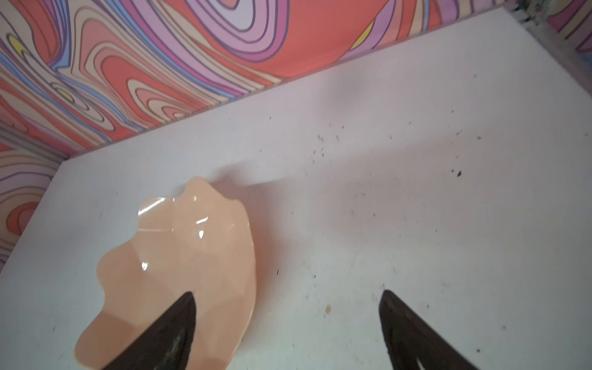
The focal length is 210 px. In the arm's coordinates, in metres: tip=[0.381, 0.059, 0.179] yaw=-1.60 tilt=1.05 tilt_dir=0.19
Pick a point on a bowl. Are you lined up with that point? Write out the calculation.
Bowl: pixel (179, 250)
Where the gripper would land if lowered vertically: (336, 310)
Gap right in the image ~ -0.227 m
Gap up in the image ~ 0.079 m
Image right, in the arm's axes = (cos(yaw), sin(yaw)) = (cos(-1.60), sin(-1.60)) = (-0.029, -1.000)
Image up, in the arm's axes = (-sin(yaw), cos(yaw)) = (1.000, -0.029)
Move = gap right * image right + gap up * image up = -0.227 * (-0.029, -1.000) + 0.079 * (1.000, -0.029) = (0.086, 0.225) m
Goal = tip + move = (0.381, 0.059) + (0.086, 0.225) = (0.467, 0.284) m
Distance to move = sqrt(0.086**2 + 0.225**2) = 0.241 m
Lined up (within 0.02 m)? 0.241 >= 0.02, so no
